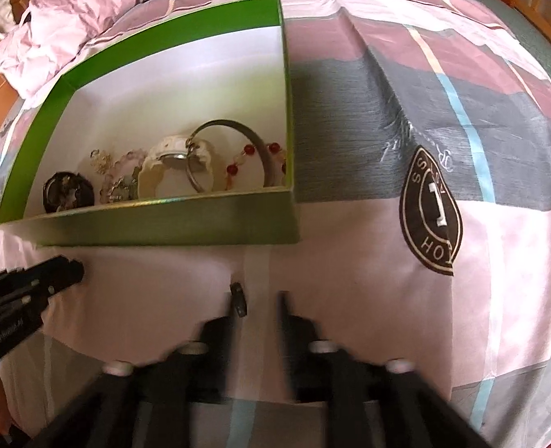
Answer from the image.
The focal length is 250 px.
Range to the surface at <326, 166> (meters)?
Around 0.172 meters
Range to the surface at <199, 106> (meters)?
Around 0.210 meters
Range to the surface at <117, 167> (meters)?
Around 0.199 meters
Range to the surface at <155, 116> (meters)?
Around 0.216 meters
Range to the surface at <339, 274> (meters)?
Around 0.147 meters
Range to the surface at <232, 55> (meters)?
Around 0.219 meters
